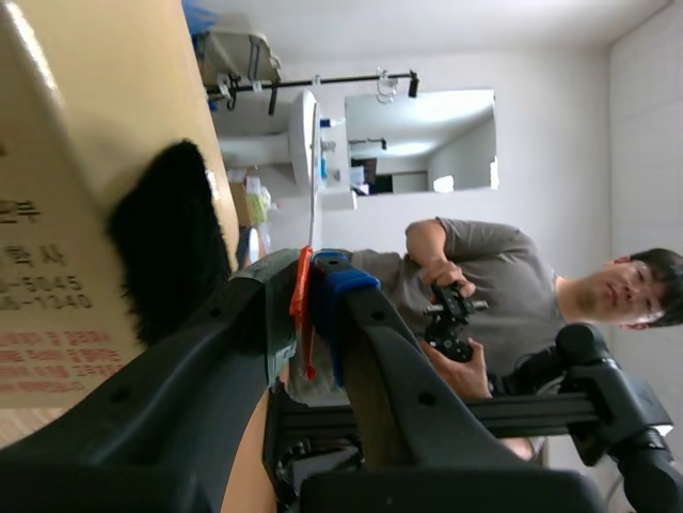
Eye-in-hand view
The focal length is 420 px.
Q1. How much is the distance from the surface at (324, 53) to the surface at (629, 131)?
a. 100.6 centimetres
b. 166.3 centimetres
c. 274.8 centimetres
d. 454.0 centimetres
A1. b

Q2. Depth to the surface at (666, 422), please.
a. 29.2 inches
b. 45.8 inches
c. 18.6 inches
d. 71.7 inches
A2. a

